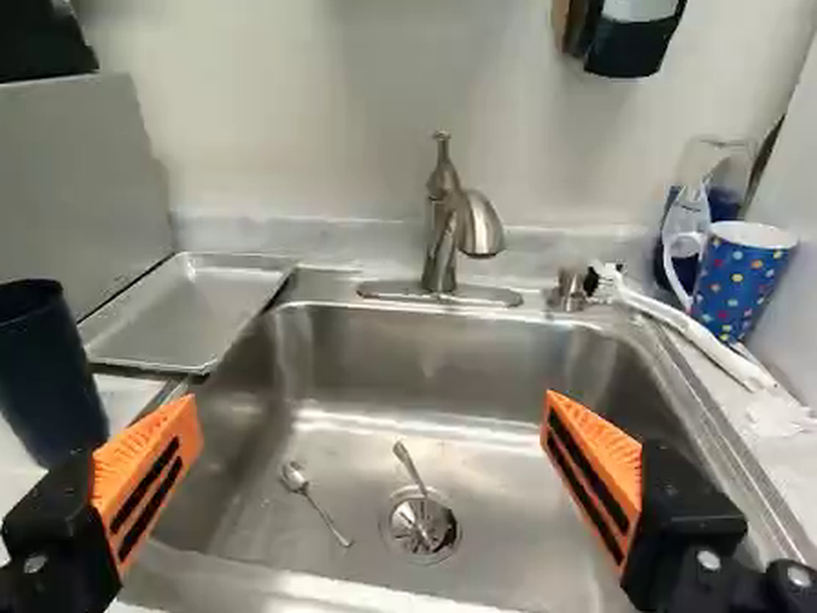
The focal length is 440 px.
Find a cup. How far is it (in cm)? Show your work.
Location: (744, 256)
Edge pixels: (694, 315), (746, 221)
Size in pixels = √((746 - 694)² + (315 - 221)²) = 107 px
Real size ≈ 13.5 cm
Depth = focal length · real size / size in pixels = 440 · 13.5 / 107 = 55.5 cm
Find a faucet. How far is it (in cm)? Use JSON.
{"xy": [465, 225], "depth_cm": 45.1}
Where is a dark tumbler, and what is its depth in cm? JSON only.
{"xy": [15, 332], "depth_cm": 34.8}
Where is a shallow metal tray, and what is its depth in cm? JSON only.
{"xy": [177, 320], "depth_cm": 64.4}
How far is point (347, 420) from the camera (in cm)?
73.7
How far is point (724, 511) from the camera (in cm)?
10.9
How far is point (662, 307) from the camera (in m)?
0.614
